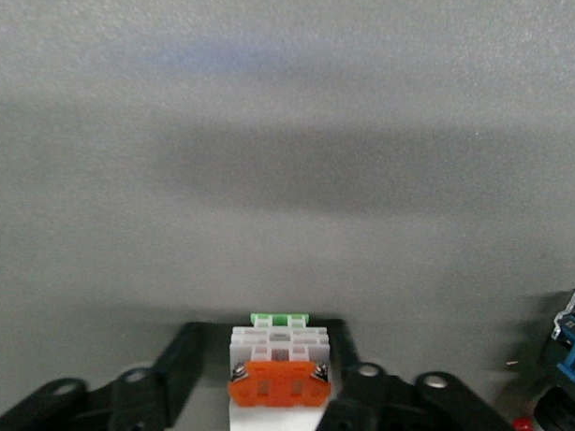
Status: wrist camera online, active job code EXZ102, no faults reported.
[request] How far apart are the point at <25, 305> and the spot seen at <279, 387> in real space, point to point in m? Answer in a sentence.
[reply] They're about 0.108 metres apart.
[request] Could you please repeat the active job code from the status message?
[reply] The active job code is EXZ102.
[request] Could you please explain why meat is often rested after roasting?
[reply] Resting lets the juices settle back through the meat, so it stays moister when carved.
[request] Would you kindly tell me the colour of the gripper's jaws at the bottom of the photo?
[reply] The gripper's jaws are black.
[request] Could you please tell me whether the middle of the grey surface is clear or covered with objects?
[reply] The middle of the grey surface is clear, with no objects resting on it.
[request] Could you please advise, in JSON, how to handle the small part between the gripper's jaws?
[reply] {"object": "small part between the jaws", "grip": "gentle and even from both sides", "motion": "slow and steady", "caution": "avoid squeezing hard or knocking it against the surface"}
